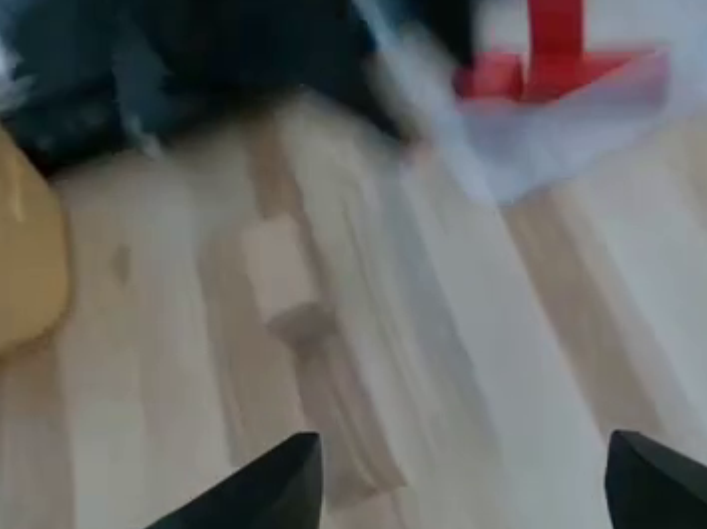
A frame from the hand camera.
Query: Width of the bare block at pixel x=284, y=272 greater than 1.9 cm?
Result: Yes.
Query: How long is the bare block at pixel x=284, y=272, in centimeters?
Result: 6.9 cm.
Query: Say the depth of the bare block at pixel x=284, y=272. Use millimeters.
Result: The bare block at pixel x=284, y=272 sits about 333 mm away.
